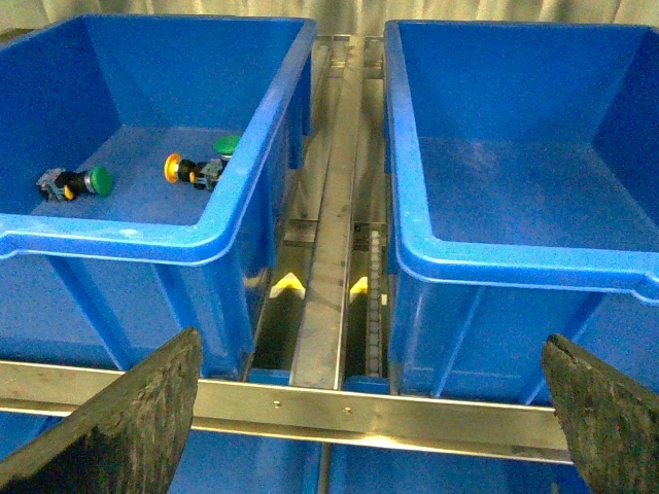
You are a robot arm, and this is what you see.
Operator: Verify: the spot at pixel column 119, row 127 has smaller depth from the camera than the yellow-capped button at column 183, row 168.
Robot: no
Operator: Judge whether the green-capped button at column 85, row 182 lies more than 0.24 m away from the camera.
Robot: yes
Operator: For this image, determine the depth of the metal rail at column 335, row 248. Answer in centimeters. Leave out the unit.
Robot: 40.6
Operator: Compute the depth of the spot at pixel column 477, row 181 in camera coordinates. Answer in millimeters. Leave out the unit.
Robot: 573
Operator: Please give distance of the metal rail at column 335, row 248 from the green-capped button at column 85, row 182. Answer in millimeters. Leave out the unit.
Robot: 336
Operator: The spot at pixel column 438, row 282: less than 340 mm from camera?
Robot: yes
